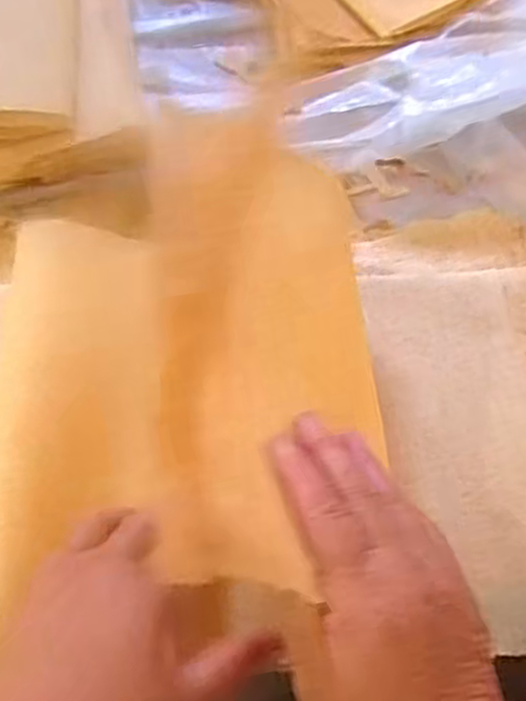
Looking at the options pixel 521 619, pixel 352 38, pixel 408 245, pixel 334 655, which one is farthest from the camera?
pixel 352 38

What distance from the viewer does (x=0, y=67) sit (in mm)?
592

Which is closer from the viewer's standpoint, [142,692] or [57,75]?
[142,692]

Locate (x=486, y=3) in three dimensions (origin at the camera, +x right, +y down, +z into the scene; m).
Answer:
(0.183, -0.283, 0.645)

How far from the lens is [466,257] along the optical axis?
58.1 centimetres

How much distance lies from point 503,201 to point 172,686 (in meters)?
0.441

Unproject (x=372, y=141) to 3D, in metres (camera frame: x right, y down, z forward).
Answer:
(0.083, -0.159, 0.600)

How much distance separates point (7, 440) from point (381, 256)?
0.293 meters

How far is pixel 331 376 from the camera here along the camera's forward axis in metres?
0.420

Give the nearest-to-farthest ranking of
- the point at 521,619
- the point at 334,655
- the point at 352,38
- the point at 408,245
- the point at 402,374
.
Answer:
the point at 334,655
the point at 521,619
the point at 402,374
the point at 408,245
the point at 352,38

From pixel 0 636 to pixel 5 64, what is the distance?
1.395 feet

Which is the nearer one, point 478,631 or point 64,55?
point 478,631

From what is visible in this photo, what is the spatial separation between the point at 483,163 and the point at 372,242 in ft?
0.414

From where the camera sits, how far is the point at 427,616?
0.312 m

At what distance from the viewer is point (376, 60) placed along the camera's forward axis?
64.0cm

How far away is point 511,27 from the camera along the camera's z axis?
0.644 meters

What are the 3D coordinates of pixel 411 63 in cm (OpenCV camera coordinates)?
(11.8, -22.7, 62.5)

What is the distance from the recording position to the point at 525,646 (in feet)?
1.419

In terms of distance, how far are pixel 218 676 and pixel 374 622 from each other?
0.081 m

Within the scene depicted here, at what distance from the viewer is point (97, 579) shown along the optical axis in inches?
14.63

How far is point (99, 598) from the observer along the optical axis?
364 mm

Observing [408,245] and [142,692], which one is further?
[408,245]

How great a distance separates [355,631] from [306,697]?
1.50 inches
